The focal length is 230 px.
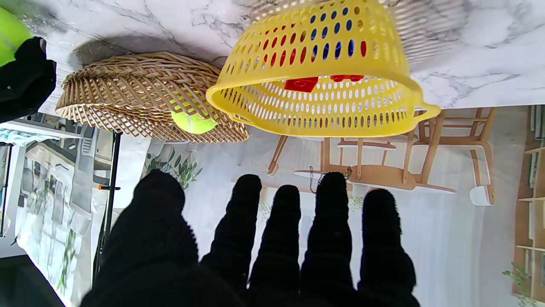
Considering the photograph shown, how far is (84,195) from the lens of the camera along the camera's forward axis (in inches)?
63.58

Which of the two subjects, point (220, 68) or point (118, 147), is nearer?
point (220, 68)

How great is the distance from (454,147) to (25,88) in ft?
2.627

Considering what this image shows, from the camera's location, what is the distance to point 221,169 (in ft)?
2.808

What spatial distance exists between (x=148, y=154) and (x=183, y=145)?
24.2cm

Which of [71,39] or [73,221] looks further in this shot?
[73,221]

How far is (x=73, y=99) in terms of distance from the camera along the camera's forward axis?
0.898 feet

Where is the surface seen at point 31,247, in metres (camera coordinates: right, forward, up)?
(-2.311, 2.228, -0.823)

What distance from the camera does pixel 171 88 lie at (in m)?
0.249

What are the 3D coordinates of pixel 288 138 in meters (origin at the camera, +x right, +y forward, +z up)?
(0.069, 0.763, 0.079)

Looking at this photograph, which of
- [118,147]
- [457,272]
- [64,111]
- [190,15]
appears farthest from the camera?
[118,147]

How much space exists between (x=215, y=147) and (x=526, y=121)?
2.937ft

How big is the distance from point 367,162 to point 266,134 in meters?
0.333

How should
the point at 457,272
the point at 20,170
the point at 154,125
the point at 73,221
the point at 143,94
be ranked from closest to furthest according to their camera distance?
1. the point at 143,94
2. the point at 154,125
3. the point at 457,272
4. the point at 73,221
5. the point at 20,170

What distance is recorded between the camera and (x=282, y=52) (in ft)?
0.484

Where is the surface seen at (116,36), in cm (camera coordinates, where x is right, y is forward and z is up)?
(-16.0, 24.4, 13.4)

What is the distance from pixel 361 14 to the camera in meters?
0.143

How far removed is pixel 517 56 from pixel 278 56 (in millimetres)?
217

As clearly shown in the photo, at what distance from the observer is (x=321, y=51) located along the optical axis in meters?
0.134

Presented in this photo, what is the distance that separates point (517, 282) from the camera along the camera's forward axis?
520 millimetres

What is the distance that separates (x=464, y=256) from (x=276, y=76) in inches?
27.68

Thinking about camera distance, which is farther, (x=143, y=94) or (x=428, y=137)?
(x=428, y=137)

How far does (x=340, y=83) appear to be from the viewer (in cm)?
26.1
